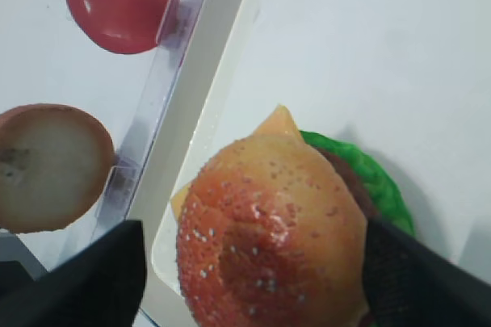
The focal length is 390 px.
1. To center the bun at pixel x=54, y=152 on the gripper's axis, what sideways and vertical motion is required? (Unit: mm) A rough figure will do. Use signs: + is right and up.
-137, -25
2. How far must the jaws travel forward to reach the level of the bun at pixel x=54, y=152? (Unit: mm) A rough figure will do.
153
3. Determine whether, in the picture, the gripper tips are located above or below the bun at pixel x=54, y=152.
below
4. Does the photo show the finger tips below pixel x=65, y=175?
yes
